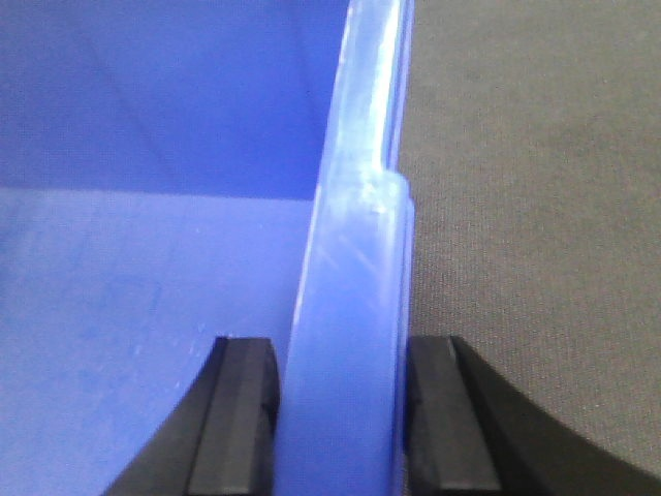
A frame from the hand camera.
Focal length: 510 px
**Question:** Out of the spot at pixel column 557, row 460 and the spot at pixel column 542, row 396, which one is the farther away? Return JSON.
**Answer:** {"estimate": "spot at pixel column 542, row 396"}

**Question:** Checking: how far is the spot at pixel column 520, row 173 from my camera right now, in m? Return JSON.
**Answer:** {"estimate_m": 0.378}

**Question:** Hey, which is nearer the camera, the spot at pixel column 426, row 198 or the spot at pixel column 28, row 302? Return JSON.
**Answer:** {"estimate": "spot at pixel column 28, row 302"}

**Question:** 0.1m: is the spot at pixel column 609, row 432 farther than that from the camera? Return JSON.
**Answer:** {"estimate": true}

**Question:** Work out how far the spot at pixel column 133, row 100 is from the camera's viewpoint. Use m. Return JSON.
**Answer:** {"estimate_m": 0.263}

